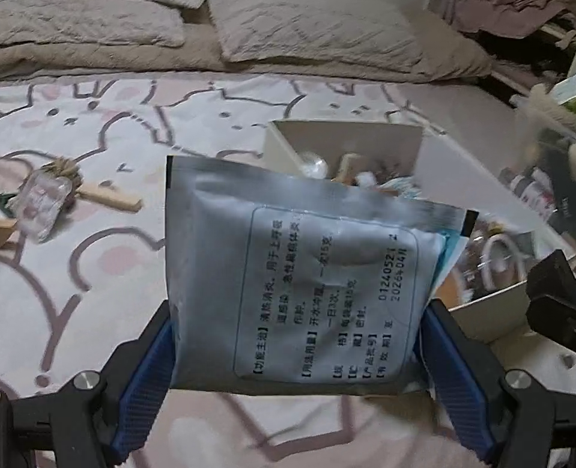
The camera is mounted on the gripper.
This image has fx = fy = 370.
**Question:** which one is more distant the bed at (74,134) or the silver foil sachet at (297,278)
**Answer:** bed

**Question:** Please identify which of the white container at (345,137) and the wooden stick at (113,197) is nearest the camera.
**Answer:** wooden stick

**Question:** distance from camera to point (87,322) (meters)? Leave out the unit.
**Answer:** 0.295

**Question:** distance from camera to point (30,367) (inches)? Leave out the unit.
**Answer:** 9.6

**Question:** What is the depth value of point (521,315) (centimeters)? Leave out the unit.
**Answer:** 34.1

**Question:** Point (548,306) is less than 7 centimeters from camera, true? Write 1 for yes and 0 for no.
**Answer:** 0

